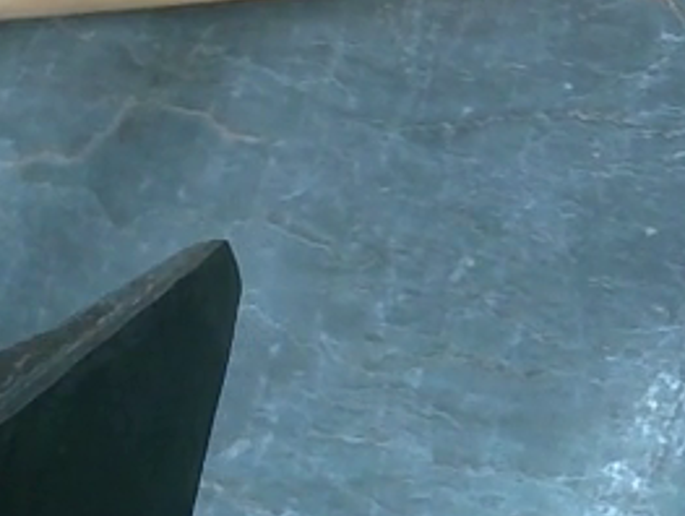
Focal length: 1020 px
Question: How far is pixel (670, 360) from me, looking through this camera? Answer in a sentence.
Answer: Measured from the camera, pixel (670, 360) is 30.5 cm away.

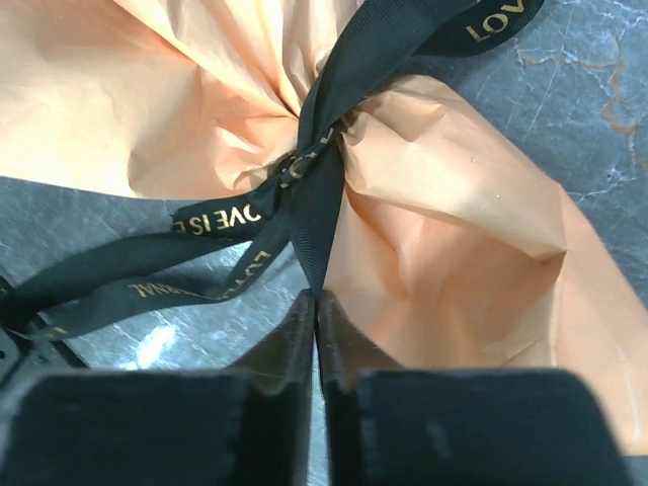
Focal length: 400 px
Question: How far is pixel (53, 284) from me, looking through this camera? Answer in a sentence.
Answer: Measured from the camera, pixel (53, 284) is 23.5 cm away.

